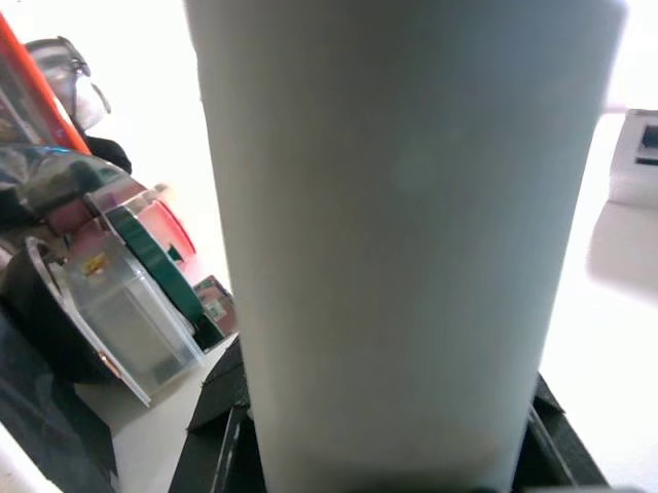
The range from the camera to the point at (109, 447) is 62.3 cm.
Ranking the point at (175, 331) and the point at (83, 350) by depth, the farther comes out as the point at (175, 331).
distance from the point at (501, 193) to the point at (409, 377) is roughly 2.3 cm
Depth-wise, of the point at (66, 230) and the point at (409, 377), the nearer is the point at (409, 377).
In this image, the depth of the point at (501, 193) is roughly 4.2 cm.
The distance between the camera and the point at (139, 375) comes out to 66.2 cm.
